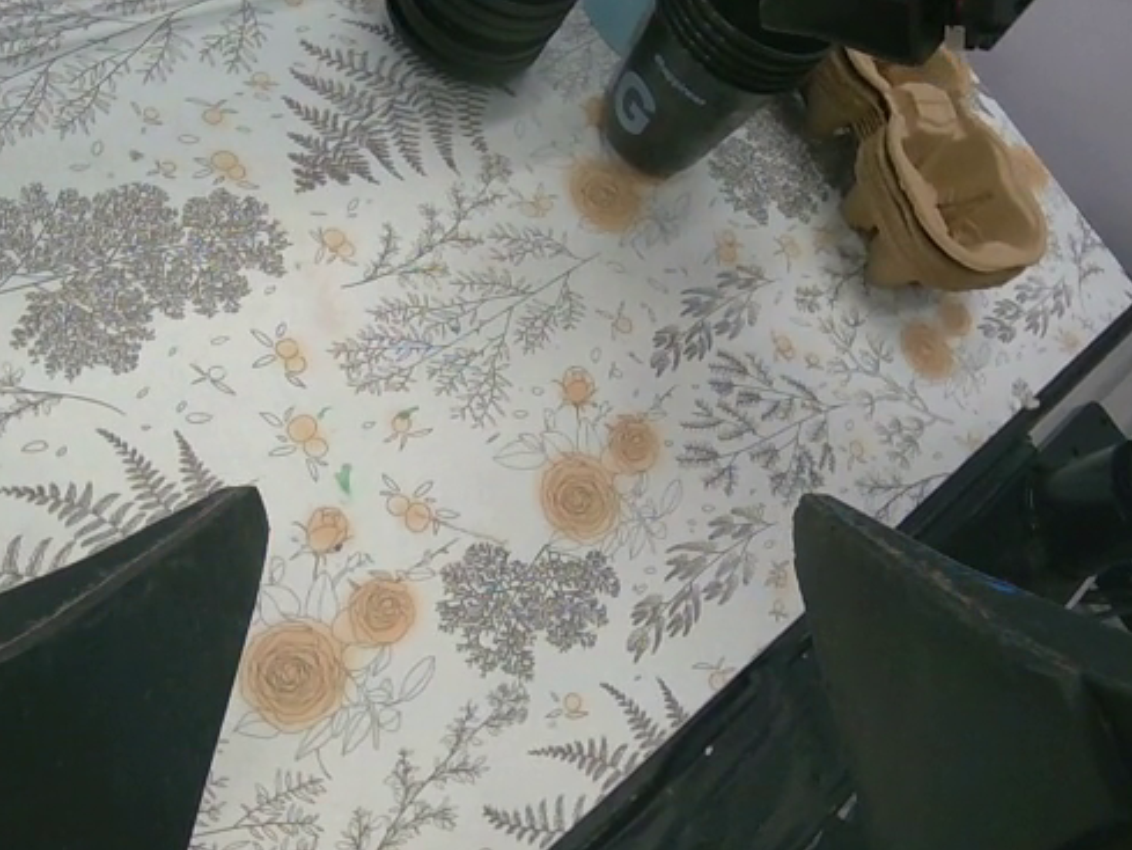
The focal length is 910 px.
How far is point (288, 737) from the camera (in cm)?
33.7
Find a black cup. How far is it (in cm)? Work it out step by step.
Location: (704, 66)
Edges: (654, 11), (779, 94)
Span in the image = sqrt((779 - 654)^2 + (94 - 11)^2) = 150 px
Physical span ≈ 7.0 cm
Distance from the camera = focal length * physical span / span in the image = 910 * 7.0 / 150 = 42.5 cm
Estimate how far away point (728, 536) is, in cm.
44.4
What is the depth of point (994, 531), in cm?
50.8
